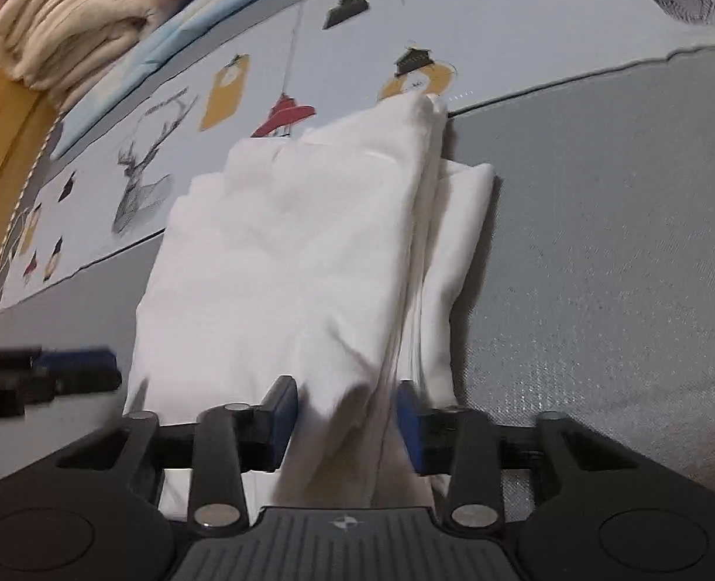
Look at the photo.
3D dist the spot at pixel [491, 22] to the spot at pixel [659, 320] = 258 millimeters.
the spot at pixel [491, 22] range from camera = 288 millimeters.
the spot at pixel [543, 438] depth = 84 millimeters.
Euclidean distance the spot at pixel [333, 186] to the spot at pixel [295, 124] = 176 millimeters.
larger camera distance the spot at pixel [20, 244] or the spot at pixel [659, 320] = The spot at pixel [20, 244].
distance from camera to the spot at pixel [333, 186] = 216 millimeters.
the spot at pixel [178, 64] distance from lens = 600 millimeters.
